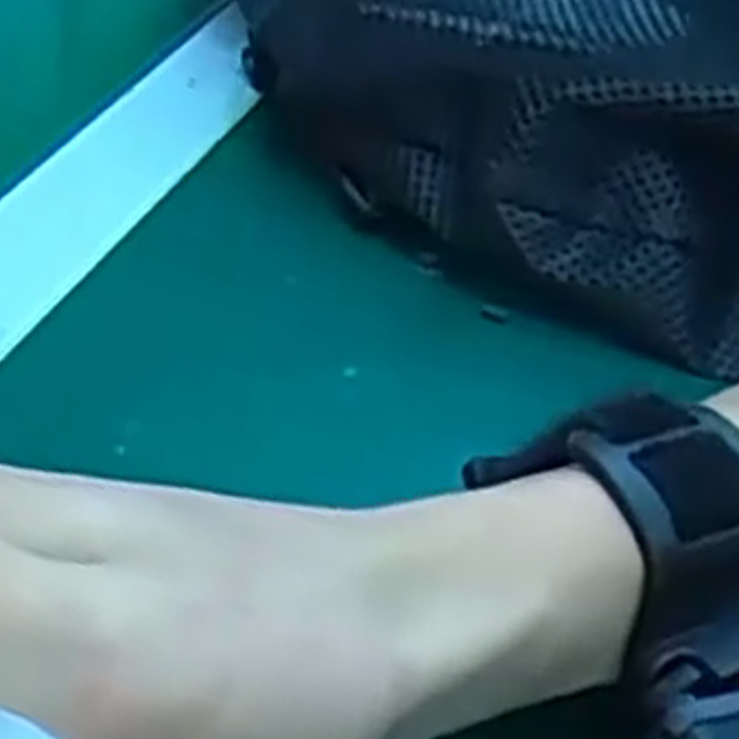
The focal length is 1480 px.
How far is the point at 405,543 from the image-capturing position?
245 mm

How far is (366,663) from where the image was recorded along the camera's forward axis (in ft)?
0.71

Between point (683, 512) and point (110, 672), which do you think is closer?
point (110, 672)

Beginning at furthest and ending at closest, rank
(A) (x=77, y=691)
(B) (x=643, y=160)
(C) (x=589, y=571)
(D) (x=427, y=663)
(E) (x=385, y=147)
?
1. (E) (x=385, y=147)
2. (B) (x=643, y=160)
3. (C) (x=589, y=571)
4. (D) (x=427, y=663)
5. (A) (x=77, y=691)

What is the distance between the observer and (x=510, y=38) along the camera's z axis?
456mm

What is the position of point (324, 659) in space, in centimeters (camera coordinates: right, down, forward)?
(-0.6, 4.1, 21.1)

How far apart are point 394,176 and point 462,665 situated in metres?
0.23

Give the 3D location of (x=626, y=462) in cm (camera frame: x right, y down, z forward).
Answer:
(4.5, 1.6, 26.7)

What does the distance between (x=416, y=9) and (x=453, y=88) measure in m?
0.05

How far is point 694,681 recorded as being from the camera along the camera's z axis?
26.5cm

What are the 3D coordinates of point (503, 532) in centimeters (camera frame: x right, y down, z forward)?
(2.2, 2.7, 25.1)

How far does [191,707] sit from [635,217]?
0.821ft

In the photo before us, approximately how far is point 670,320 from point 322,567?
0.21 meters

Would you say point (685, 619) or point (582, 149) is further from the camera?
point (582, 149)

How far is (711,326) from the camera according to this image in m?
0.42

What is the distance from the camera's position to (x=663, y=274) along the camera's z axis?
41.5 cm

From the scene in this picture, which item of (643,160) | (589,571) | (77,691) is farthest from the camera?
(643,160)

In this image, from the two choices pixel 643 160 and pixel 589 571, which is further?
pixel 643 160

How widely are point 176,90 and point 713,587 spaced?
0.31m

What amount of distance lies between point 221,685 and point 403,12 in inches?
12.00

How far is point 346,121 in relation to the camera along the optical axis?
458mm

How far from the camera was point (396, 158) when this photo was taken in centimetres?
44.4

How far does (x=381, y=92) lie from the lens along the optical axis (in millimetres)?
448
